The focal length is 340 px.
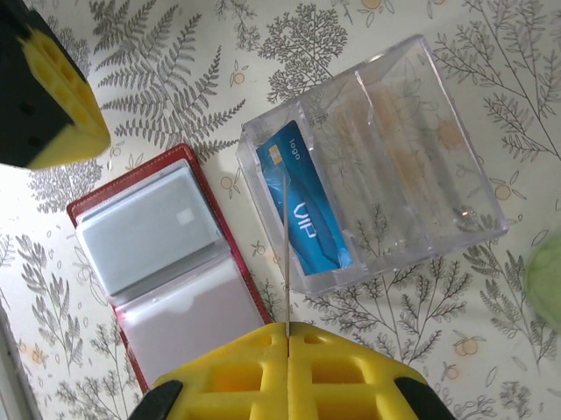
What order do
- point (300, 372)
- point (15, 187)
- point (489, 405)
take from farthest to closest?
point (15, 187), point (489, 405), point (300, 372)

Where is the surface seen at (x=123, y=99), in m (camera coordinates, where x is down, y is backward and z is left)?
(-0.082, -0.251, 0.118)

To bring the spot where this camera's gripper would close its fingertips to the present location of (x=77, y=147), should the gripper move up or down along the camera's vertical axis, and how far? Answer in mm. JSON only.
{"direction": "up", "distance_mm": 68}

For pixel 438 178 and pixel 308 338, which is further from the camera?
pixel 438 178

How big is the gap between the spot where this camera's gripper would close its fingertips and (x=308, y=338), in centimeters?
1.5

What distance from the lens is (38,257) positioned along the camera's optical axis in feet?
0.85

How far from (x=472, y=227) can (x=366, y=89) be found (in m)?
0.11

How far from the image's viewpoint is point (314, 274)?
22.3 centimetres

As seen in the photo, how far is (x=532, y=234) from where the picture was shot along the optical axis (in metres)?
0.21

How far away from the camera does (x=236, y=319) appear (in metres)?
0.23

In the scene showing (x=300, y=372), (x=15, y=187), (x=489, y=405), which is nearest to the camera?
(x=300, y=372)

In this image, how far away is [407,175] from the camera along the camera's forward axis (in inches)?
8.70

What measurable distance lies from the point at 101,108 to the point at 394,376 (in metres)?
0.27

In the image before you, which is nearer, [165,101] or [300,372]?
[300,372]

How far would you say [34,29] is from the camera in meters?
0.16

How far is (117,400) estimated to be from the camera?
0.25 metres

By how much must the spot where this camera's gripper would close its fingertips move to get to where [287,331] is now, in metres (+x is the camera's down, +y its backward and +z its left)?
(-0.006, 0.010, 0.000)

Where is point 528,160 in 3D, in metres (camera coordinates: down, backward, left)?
(-0.031, -0.210, -0.152)

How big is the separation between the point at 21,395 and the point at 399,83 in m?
0.36

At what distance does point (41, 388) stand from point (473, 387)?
308mm

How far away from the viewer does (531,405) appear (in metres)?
0.21

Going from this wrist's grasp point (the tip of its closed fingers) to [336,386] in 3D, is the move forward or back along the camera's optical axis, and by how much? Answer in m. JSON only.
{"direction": "back", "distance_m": 0.032}

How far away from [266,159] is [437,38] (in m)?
0.14

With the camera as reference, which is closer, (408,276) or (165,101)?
(408,276)

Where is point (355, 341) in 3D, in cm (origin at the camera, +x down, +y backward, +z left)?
(8.7, -22.4, -4.8)

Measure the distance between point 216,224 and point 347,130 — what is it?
4.22 inches

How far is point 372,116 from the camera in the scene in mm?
225
